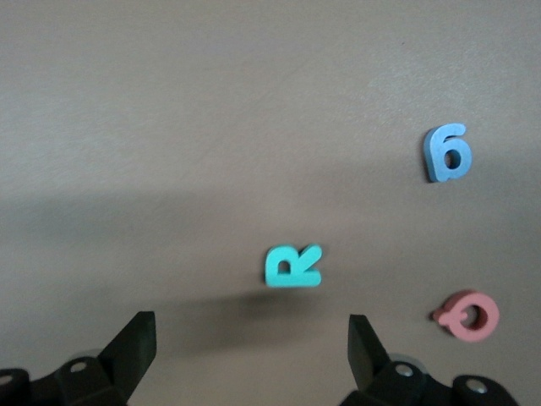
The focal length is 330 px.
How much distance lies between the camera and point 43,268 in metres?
0.202

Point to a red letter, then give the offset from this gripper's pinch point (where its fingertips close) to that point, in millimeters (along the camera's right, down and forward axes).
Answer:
[467,315], offset (137, 9, 48)

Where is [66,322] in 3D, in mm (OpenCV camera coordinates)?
(-132, 74, 208)

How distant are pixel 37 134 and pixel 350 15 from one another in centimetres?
19.5

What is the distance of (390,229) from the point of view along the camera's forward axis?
0.204 metres

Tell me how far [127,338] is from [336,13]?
195 millimetres

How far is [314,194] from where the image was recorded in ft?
0.657

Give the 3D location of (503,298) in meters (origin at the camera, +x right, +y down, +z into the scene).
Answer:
(0.151, 0.060, 0.212)

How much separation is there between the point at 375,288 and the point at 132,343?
14.7 cm

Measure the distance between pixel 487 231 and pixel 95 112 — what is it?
25.0 centimetres

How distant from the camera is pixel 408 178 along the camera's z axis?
0.200 metres

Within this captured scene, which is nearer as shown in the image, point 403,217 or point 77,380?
point 77,380

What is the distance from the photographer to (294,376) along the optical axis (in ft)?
0.712

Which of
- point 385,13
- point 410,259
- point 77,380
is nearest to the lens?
point 77,380

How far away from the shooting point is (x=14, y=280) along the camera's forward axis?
0.203 metres

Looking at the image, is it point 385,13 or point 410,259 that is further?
point 410,259

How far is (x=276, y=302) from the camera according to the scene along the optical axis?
8.24 inches

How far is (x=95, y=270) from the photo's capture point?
0.668ft
